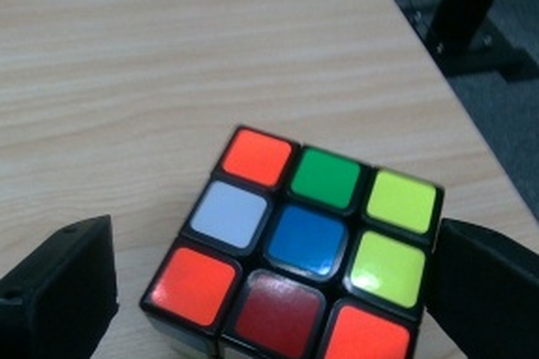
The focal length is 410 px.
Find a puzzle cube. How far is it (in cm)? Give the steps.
Position in the image: (284, 296)
Edge pixels: (173, 246), (419, 320)
Span in the image = sqrt((419 - 173)^2 + (320 - 246)^2) = 257 px
Real span ≈ 5.0 cm
Distance from the camera = focal length * real span / span in the image = 410 * 5.0 / 257 = 8.0 cm
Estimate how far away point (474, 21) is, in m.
1.056
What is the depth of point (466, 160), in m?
0.175
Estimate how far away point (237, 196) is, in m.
0.091
